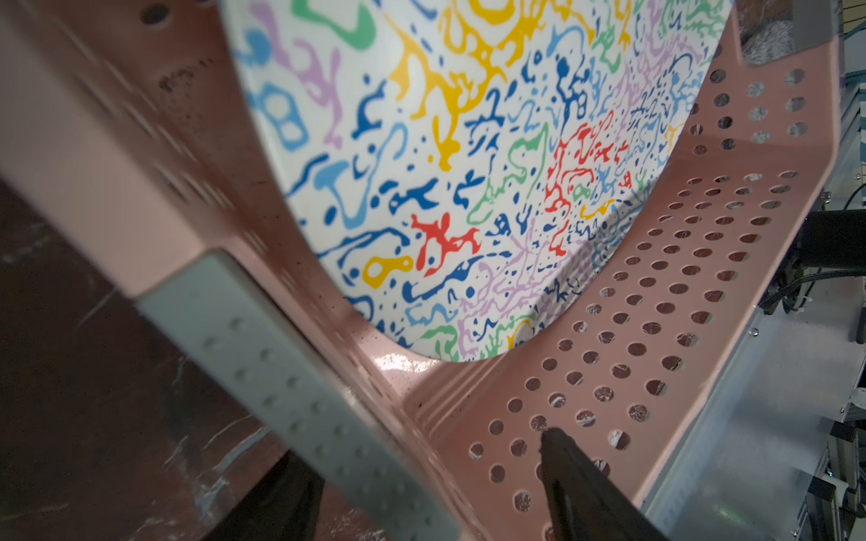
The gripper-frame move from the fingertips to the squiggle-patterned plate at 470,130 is 1.2 centimetres to the right, 8.1 centimetres up and 4.0 centimetres forward.
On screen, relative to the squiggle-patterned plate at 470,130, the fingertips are lower.
